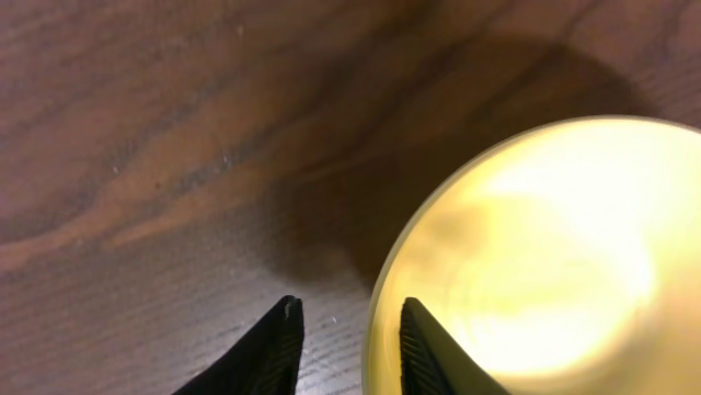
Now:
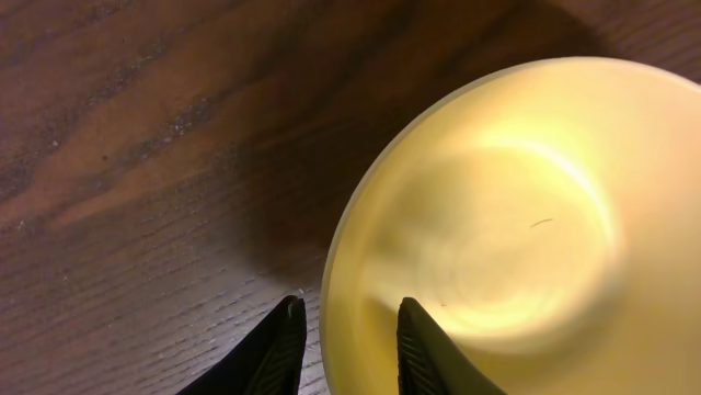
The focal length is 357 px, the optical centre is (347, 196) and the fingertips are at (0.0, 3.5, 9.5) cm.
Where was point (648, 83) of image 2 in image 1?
[682, 144]
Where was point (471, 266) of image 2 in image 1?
[503, 303]
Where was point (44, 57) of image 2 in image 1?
[111, 92]
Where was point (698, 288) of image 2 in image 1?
out of view
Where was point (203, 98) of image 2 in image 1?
[250, 133]
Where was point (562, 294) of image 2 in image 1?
[592, 337]
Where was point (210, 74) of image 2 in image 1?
[259, 111]
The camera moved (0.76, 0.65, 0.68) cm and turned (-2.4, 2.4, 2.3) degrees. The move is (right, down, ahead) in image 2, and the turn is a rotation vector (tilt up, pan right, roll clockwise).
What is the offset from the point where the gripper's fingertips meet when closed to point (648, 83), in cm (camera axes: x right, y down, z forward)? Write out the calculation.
In image 1: (682, 144)
Lens distortion: small
With the camera's turn undone = (682, 144) rotated by (2.4, -2.4, -2.3) degrees = (655, 118)
Disparity in y = 118 - 83 = 35 px
Pixels from centre = 118 - 196 = -78 px
Depth = (focal length × move down - pixels from centre × move ahead) / disparity = (357 × 0.65 - (-78) × 0.68) / 35 = (232.05 - (-53.04)) / 35 = 285.09 / 35 = 8.1 cm
Right of the camera = (x - centre x) × depth / focal length = (648 - 347) × 8.1 / 357 = 6.8 cm
Down from the camera = (y - centre y) × depth / focal length = (83 - 196) × 8.1 / 357 = -2.6 cm
From the fingertips = (right, down, depth) - fingertips = (6.8, -2.6, 8.1) - (0.0, 3.5, 9.5) = (6.8, -6.1, -1.4) cm
If I closed now, would that point be between the fingertips? no
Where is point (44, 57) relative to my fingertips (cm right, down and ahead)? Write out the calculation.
In image 1: (111, 92)
Lens distortion: small
With the camera's turn undone = (111, 92) rotated by (2.4, -2.4, -2.3) degrees = (81, 83)
Disparity in x = 81 - 44 = 37 px
Pixels from centre = 81 - 347 = -266 px
Depth = (focal length × move right - pixels from centre × move ahead) / disparity = (357 × 0.76 - (-266) × 0.68) / 37 = (271.32 - (-180.88)) / 37 = 452.2 / 37 = 12.2 cm
Right of the camera ≈ -10.5 cm
Down from the camera ≈ -4.8 cm
From the fingertips = (right, down, depth) - fingertips = (-10.5, -4.8, 12.2) - (0.0, 3.5, 9.5) = (-10.5, -8.3, 2.7) cm
If I closed now, would that point be between the fingertips? no
